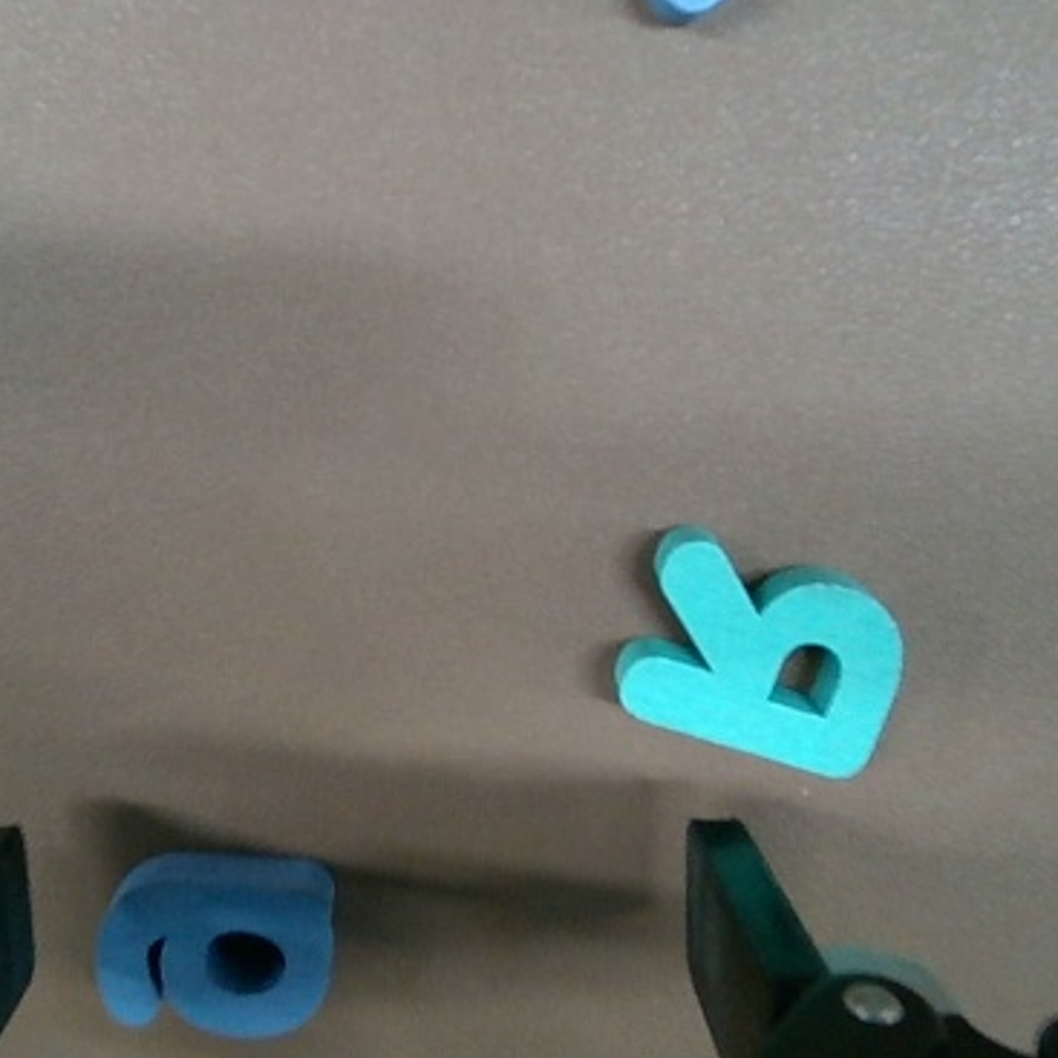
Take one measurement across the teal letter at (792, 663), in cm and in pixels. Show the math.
Real size: about 2.9 cm
Edge pixels: (683, 630), (895, 696)
Size in pixels = sqrt((895 - 683)^2 + (696 - 630)^2) = 222 px
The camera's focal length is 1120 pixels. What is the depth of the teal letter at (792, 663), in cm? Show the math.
Distance = focal length * real size / size in pixels = 1120 * 2.9 / 222 = 14.6 cm
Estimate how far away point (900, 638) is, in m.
0.15
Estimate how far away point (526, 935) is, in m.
0.16
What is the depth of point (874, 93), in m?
0.14
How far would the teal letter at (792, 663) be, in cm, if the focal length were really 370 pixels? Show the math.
Distance = focal length * real size / size in pixels = 370 * 2.9 / 222 = 4.8 cm
